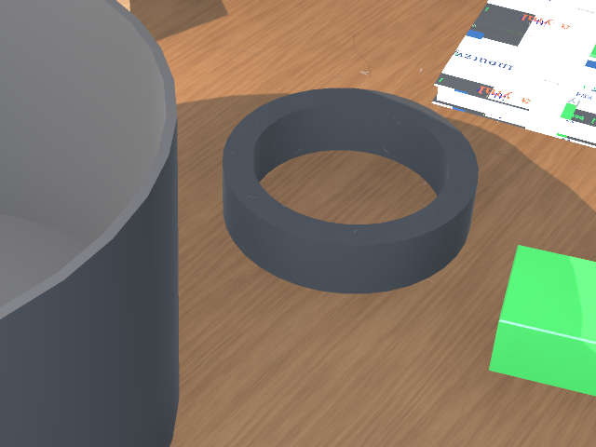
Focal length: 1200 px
Looking through the camera, the point at (137, 169) is about 39.4 cm away.
Comparing the point at (122, 43) with the point at (292, 62), the object at greater depth is the point at (292, 62).
The camera is separated from the point at (142, 281) by 31.2 cm.
The point at (167, 370) sits 35.8 cm from the camera.
